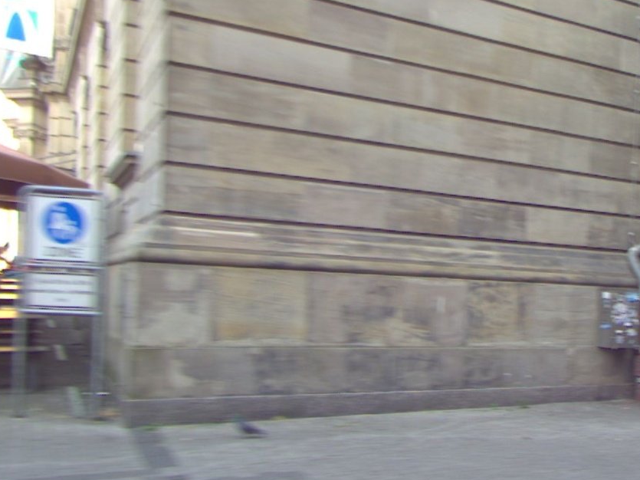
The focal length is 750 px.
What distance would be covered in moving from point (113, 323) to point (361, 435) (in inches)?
104

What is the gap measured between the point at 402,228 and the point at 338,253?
2.98 ft

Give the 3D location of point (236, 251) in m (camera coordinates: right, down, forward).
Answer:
(-0.80, 0.13, 7.86)

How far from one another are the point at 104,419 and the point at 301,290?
7.21 ft

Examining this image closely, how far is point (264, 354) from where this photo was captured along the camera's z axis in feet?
25.4

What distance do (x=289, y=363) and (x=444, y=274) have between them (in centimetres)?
204

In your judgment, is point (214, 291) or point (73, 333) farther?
point (73, 333)

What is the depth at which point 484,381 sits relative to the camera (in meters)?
8.65

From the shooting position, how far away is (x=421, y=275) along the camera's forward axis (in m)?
8.47

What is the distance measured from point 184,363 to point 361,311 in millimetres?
1890

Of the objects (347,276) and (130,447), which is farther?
(347,276)

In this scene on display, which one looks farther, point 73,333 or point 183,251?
point 73,333

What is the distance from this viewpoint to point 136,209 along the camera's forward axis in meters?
8.89

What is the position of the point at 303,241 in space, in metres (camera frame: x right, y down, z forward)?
(-0.16, 0.02, 8.15)

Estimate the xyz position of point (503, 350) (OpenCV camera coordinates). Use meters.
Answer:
(2.18, 1.25, 8.72)

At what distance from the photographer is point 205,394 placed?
7550 mm

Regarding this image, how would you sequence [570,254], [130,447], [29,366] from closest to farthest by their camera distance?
[130,447]
[29,366]
[570,254]

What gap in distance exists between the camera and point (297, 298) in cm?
794

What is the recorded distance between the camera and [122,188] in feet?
34.8

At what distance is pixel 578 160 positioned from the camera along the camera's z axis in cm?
959

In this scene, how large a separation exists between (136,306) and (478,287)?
373 cm

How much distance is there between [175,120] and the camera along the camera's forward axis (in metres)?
7.89

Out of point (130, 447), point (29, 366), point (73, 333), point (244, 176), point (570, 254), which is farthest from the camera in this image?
point (73, 333)
